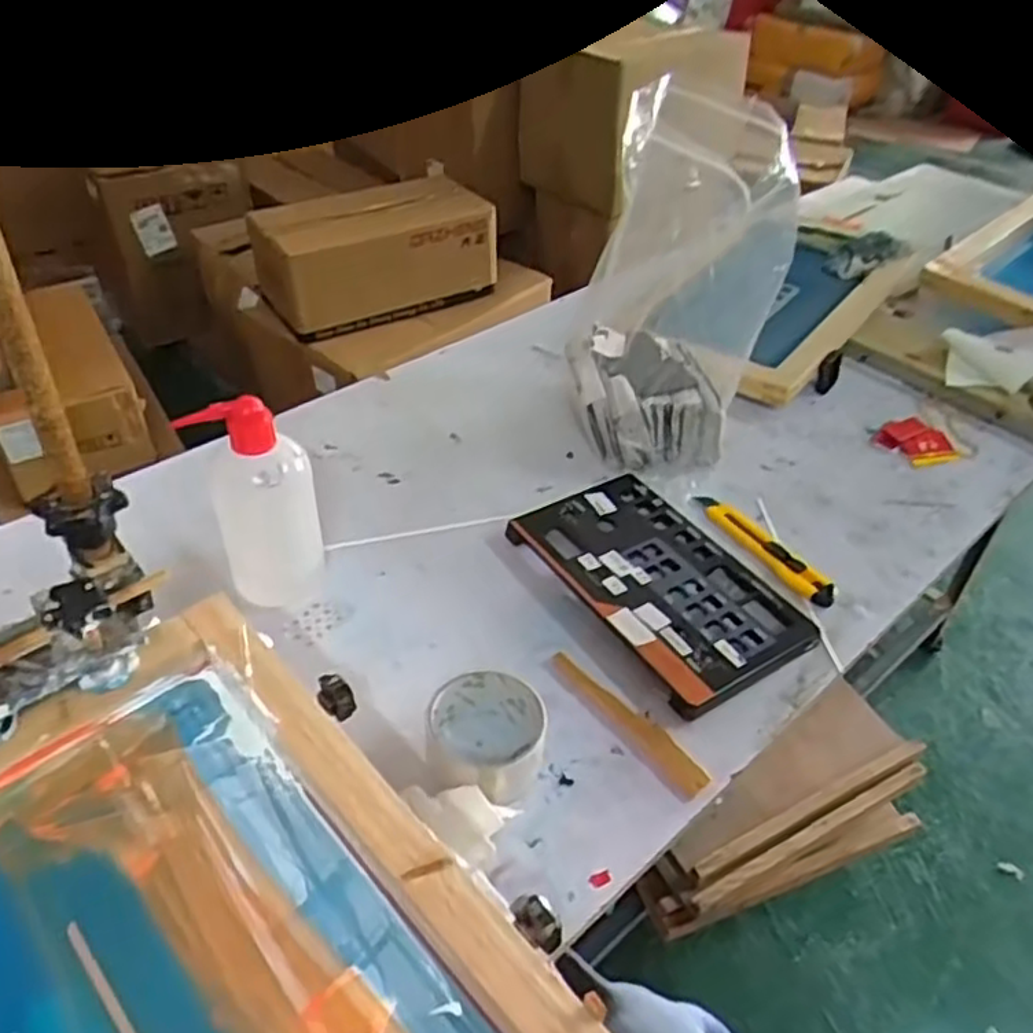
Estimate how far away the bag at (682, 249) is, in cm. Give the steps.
Opposite edges: (731, 93), (634, 469)
Real span ≈ 37.4 cm
Span in pixels = √((731 - 634)² + (469 - 93)²) = 388 px
Focal length ≈ 830 px
Depth = focal length · real span / span in pixels = 830 · 37.4 / 388 = 80.0 cm
